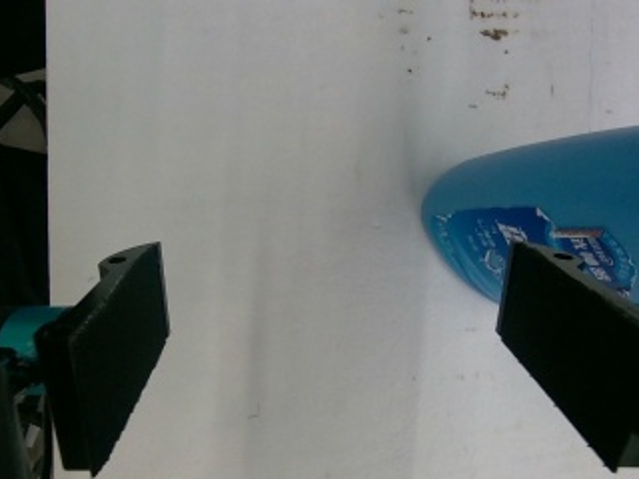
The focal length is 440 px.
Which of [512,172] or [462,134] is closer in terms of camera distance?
[512,172]

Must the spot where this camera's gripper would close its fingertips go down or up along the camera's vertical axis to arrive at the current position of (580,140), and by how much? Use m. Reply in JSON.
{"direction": "up", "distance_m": 0.041}

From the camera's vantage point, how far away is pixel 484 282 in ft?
0.713

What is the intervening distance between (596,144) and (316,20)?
150 millimetres

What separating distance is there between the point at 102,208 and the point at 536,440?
10.79 inches

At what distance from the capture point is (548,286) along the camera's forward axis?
0.291ft

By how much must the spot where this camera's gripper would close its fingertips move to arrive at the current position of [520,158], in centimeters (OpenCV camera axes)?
(7.8, -3.8, 6.2)

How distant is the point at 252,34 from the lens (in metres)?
0.223

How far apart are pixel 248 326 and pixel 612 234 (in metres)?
0.160

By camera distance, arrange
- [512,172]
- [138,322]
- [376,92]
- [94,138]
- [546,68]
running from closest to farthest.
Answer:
1. [138,322]
2. [512,172]
3. [94,138]
4. [376,92]
5. [546,68]

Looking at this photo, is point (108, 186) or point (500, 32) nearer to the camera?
point (108, 186)

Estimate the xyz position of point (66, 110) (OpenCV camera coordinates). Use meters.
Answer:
(-0.125, -0.064, 0.204)

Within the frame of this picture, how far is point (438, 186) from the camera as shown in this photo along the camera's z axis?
9.06 inches

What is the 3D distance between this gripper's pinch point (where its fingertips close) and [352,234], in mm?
125

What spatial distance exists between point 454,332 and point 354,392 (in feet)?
0.215

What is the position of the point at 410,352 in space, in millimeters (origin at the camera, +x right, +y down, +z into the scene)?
(50, 62, 244)

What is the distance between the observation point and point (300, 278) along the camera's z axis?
9.06 inches

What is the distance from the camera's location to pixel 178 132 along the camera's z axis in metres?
0.216

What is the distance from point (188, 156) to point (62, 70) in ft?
0.242

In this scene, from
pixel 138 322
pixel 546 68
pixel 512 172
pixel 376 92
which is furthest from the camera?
pixel 546 68

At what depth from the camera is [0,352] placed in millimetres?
67

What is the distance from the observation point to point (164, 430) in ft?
0.708

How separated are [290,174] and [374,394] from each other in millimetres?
127

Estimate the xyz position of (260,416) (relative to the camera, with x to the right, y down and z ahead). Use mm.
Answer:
(-31, 93, 226)

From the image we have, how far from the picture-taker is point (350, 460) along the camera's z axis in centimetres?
23.7

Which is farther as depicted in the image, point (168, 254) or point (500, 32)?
point (500, 32)

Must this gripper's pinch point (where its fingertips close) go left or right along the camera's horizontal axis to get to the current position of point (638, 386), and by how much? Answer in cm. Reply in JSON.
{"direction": "right", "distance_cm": 4.7}
